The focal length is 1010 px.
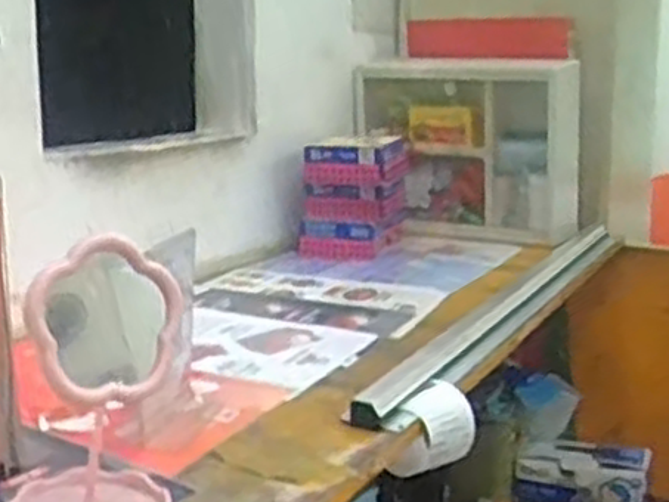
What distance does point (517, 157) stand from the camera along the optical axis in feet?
5.009

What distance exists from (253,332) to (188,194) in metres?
0.258

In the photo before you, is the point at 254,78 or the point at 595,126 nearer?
the point at 254,78

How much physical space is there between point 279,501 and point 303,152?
82.0 cm

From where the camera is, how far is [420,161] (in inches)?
64.45

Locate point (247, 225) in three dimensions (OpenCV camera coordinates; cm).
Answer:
(-12.1, -3.6, 140.4)

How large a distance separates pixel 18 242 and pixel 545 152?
80.7cm

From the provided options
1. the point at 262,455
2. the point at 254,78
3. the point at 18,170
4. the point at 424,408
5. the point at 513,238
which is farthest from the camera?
the point at 513,238

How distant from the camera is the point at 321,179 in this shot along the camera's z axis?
143.8 centimetres

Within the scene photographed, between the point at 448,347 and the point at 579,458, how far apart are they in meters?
0.730

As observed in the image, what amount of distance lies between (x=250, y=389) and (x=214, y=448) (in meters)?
0.126

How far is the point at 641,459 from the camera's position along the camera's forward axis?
164.9 cm

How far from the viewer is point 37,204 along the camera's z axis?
1.039 meters

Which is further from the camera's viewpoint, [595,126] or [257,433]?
[595,126]

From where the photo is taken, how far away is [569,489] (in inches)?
65.10

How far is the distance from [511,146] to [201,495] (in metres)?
0.962

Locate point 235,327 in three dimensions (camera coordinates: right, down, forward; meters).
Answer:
(-0.108, 0.083, 1.107)

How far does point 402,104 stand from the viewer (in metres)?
1.643

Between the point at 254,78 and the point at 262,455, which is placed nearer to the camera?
the point at 262,455

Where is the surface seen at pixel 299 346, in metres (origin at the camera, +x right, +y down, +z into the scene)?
(-0.036, 0.097, 1.037)

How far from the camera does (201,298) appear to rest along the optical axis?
122.9cm

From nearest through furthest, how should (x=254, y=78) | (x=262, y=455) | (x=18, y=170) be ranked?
(x=262, y=455) → (x=18, y=170) → (x=254, y=78)

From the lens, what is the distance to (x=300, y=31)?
146.1 cm
